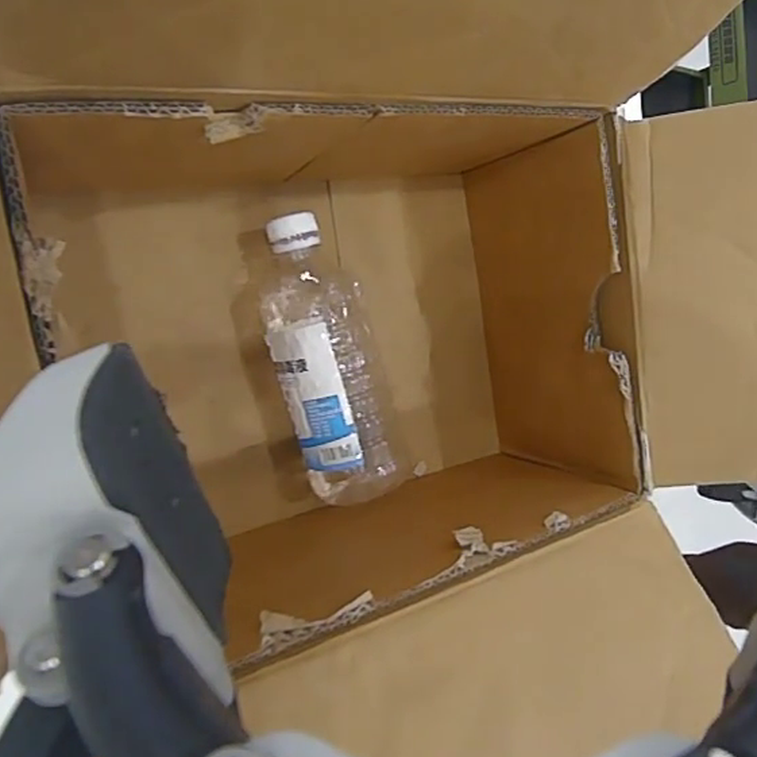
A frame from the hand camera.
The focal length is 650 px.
The bottle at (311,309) stays where it is. Does the cardboard box at (226,18) need to move up or down in the image to get there? Answer in JSON.

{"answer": "down"}

Up or down in the image: which way must the white cap at (298,230) move to reach the cardboard box at (226,18)? Answer in JSON.

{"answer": "up"}

Is the width of the bottle over 13 centimetres? Answer in JSON.

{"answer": false}

The cardboard box at (226,18) stays put; to reach it, must the bottle move farther from the camera or closer to it? Answer in JSON.

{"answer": "closer"}

Is the cardboard box at (226,18) at a smaller or larger distance from the camera than the white cap at (298,230)? Say closer or farther. Answer in JSON.

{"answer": "closer"}

